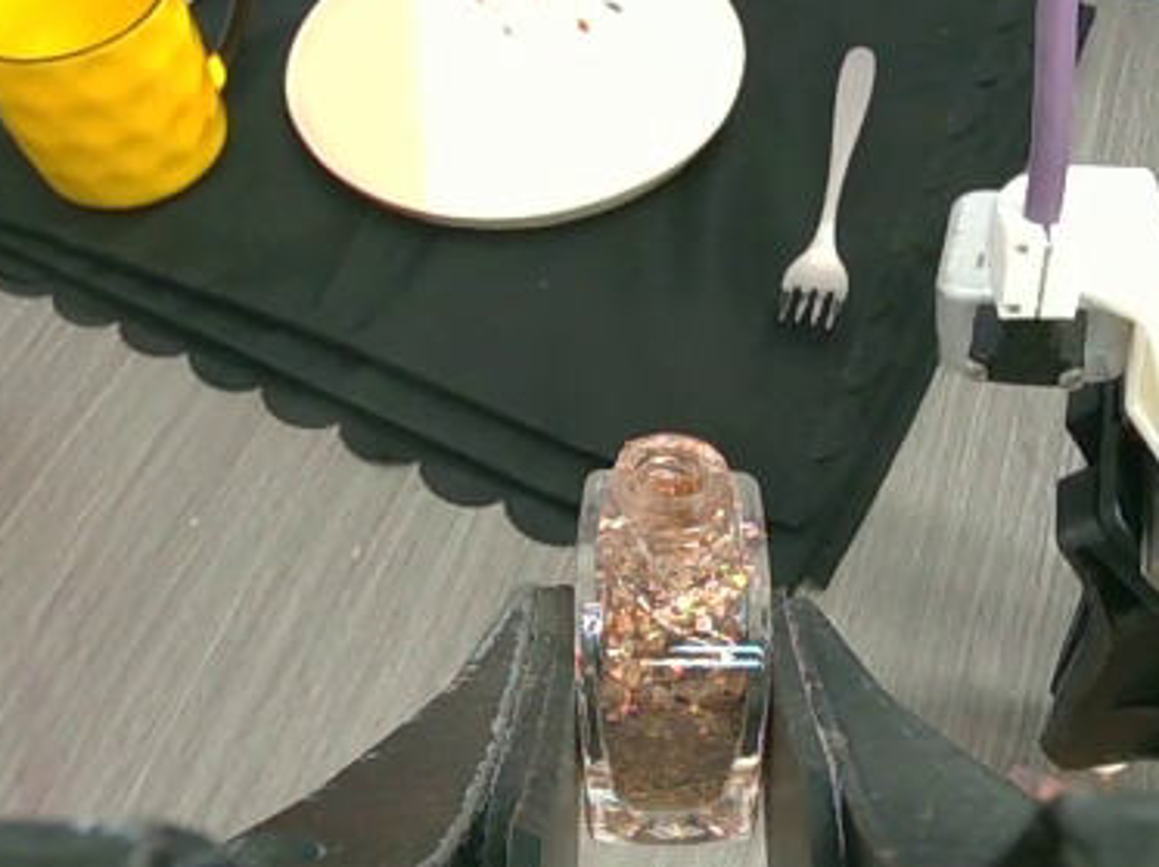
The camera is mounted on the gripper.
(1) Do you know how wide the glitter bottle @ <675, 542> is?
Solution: Looks like 19 mm.
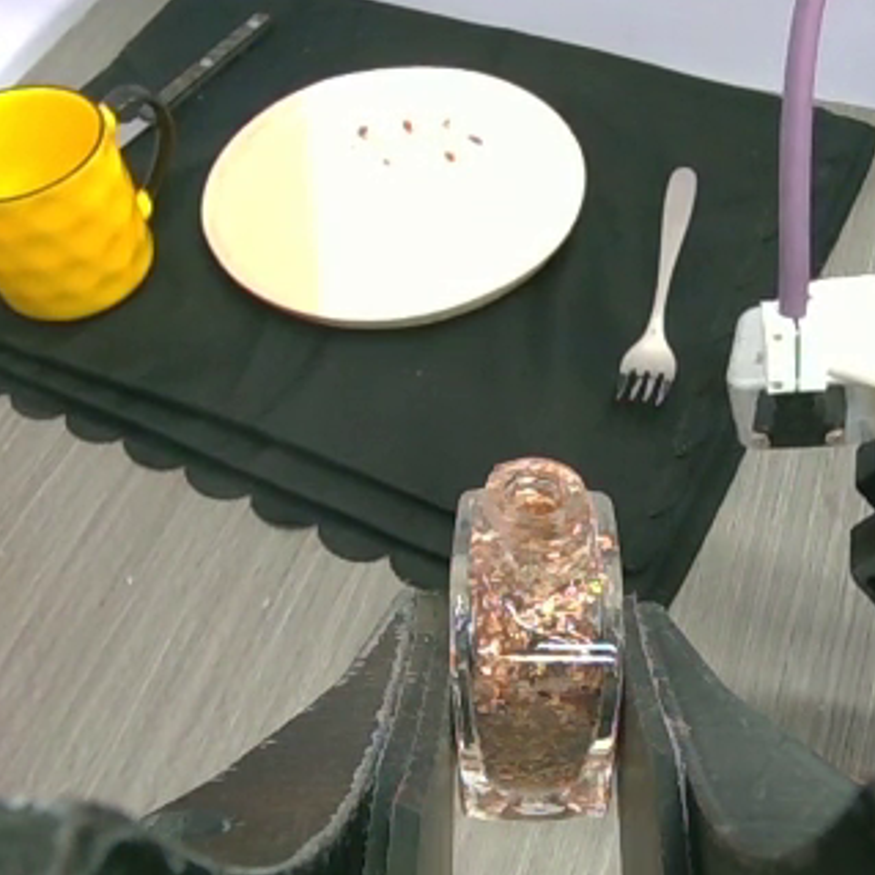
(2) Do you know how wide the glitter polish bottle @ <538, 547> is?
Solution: Looks like 19 mm.
